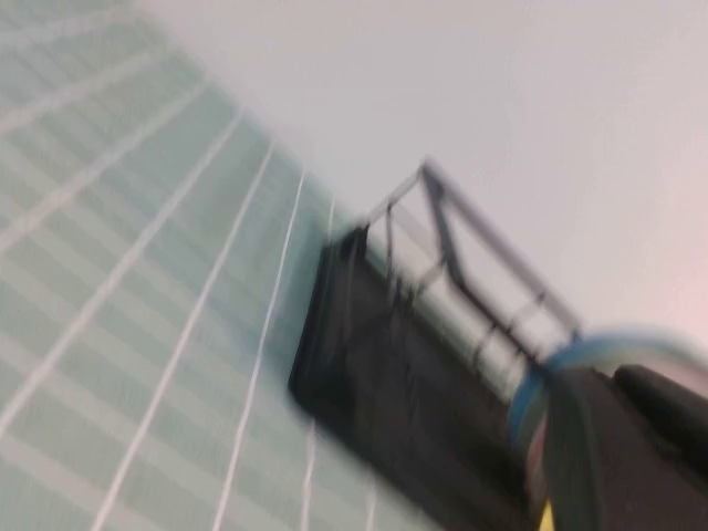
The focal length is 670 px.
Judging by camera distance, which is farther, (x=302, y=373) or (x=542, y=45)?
(x=542, y=45)

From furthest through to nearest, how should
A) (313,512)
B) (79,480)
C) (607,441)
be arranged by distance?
(313,512) → (79,480) → (607,441)

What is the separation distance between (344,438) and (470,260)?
41.4 centimetres

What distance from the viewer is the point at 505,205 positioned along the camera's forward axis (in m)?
0.739

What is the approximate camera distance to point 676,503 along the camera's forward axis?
0.070m

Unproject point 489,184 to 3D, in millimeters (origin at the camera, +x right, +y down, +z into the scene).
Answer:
(155, -98, 729)

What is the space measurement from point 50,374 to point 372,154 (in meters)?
0.498

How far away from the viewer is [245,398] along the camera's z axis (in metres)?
0.379

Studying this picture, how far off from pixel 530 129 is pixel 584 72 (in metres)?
0.073

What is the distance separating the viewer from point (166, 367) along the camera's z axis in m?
0.347

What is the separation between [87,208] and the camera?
39.5 centimetres

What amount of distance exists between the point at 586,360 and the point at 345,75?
14.53 inches

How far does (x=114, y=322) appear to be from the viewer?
1.118ft

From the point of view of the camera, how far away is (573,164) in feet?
2.329

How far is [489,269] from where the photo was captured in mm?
788

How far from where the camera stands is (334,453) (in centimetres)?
40.9

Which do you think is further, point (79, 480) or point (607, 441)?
point (79, 480)

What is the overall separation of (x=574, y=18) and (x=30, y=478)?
1.999ft

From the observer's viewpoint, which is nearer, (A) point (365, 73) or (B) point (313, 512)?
(B) point (313, 512)

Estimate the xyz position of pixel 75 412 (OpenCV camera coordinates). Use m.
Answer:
(-0.113, 0.057, 0.281)

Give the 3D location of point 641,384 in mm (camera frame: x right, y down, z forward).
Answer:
(45, 17, 104)

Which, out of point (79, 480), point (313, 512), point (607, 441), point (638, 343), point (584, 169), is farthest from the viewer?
point (584, 169)

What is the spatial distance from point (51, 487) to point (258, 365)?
176 mm
